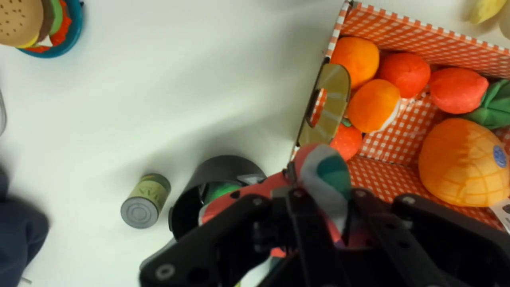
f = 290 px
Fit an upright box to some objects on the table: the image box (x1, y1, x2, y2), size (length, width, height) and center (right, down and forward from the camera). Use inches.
- green toy can: [121, 173, 171, 229]; [1.9, 1.6, 2.5]; [-5.3, 2.7, 14.8] in

